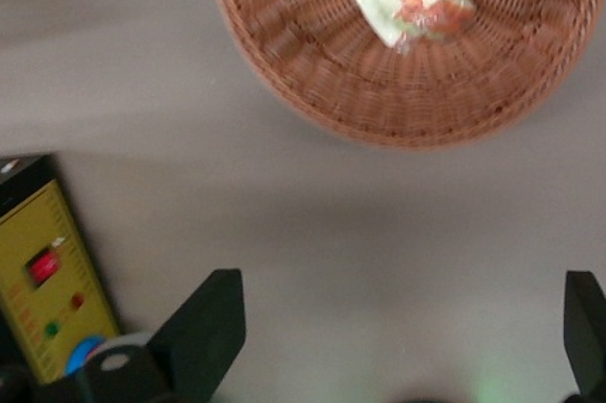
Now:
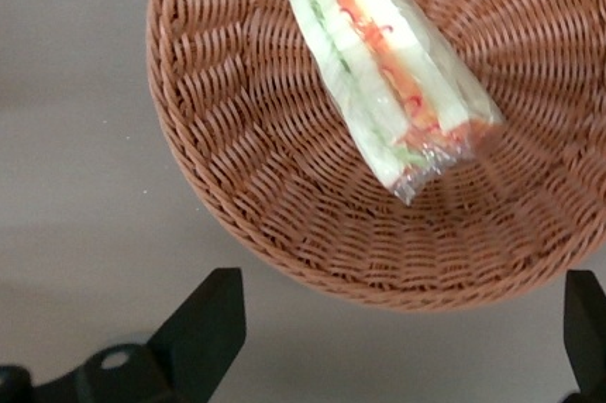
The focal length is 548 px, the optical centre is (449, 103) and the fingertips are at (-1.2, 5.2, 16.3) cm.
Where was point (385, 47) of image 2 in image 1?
out of view
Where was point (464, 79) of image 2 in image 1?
out of view
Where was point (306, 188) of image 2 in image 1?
[334, 67]
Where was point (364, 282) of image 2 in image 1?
[381, 130]
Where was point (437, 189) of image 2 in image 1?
[430, 63]
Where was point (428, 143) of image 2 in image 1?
[416, 15]
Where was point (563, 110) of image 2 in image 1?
out of view
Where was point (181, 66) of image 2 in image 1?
out of view
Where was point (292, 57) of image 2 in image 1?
out of view
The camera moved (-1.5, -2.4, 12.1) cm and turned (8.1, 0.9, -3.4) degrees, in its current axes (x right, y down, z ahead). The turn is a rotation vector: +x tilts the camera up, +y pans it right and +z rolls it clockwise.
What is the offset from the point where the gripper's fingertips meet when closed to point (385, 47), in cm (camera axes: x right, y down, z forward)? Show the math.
In image 1: out of view, so can't triangulate
Estimated depth ~ 24.6 cm
Right of the camera = (x - centre x) * depth / focal length = (385 - 449) * 24.6 / 548 = -2.9 cm
Down from the camera = (y - centre y) * depth / focal length = (47 - 103) * 24.6 / 548 = -2.5 cm
Offset = (right, down, depth) - fingertips = (-2.9, -2.5, 24.6) - (-1.2, 5.2, 16.3) = (-1.7, -7.7, 8.3) cm
Is that point where the fingertips would close? no
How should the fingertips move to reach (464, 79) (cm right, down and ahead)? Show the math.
In image 1: out of view, so can't triangulate
Estimated depth ~ 25.8 cm
Right of the camera = (x - centre x) * depth / focal length = (464 - 449) * 25.8 / 548 = 0.7 cm
Down from the camera = (y - centre y) * depth / focal length = (79 - 103) * 25.8 / 548 = -1.1 cm
Offset = (right, down, depth) - fingertips = (0.7, -1.1, 25.8) - (-1.2, 5.2, 16.3) = (1.9, -6.3, 9.5) cm
Is that point where the fingertips would close? no
